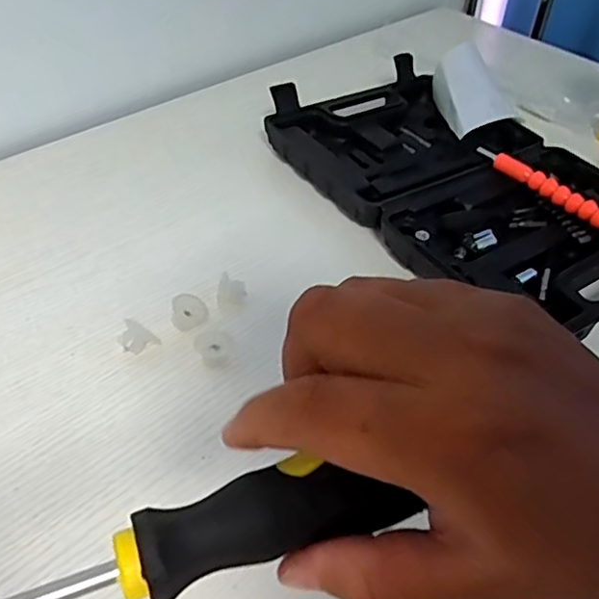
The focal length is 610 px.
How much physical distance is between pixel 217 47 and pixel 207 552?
130.0 centimetres

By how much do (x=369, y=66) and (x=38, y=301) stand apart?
1.522ft

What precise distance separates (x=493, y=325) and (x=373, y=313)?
29 millimetres

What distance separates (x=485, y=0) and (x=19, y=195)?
2.924 ft

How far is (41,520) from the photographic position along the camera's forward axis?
325 millimetres

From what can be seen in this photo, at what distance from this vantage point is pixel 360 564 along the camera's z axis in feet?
0.49

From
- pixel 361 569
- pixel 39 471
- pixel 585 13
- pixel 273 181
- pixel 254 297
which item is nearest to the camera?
pixel 361 569

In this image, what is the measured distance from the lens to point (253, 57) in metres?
1.29

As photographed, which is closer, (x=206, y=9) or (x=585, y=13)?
(x=585, y=13)

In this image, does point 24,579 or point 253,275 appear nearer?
point 24,579

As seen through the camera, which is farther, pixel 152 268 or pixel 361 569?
pixel 152 268

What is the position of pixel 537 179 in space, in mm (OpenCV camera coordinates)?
(193, -97, 484)

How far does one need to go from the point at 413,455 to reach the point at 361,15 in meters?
1.12

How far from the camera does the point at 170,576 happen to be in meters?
0.14

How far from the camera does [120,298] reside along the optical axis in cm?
44.6

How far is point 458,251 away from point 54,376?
29.8cm

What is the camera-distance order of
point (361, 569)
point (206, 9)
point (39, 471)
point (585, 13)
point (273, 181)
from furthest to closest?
point (206, 9) > point (585, 13) > point (273, 181) > point (39, 471) > point (361, 569)

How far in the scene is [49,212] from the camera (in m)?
0.52

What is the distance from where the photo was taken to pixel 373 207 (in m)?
0.48

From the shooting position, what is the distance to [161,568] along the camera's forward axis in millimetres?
143

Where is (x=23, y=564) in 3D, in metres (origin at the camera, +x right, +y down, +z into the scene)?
(-0.135, 0.130, 0.308)

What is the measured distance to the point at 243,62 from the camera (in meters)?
1.30

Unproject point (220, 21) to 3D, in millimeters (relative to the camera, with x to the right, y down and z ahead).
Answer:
(-158, -558, 1249)
